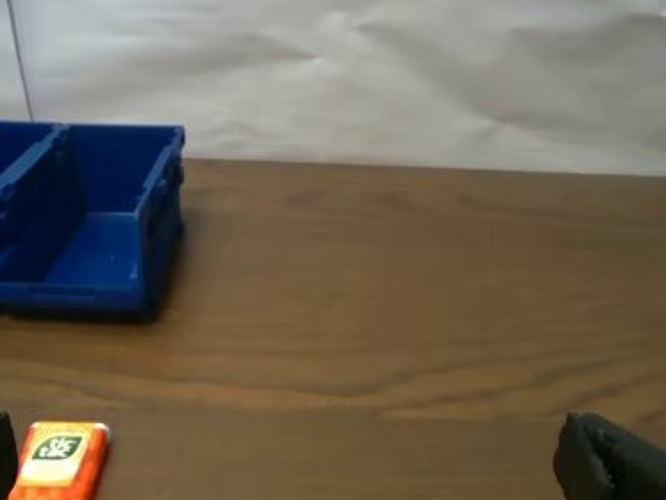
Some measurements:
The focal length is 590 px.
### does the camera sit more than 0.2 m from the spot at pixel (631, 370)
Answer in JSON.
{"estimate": true}

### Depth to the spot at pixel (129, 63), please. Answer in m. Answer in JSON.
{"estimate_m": 0.539}

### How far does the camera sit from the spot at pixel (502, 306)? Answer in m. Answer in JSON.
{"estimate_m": 0.418}

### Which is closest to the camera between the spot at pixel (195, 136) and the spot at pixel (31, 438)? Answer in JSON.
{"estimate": "spot at pixel (31, 438)"}

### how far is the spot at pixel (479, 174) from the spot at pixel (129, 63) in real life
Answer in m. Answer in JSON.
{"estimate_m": 0.364}

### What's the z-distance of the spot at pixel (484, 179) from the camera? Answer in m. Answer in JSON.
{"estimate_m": 0.599}

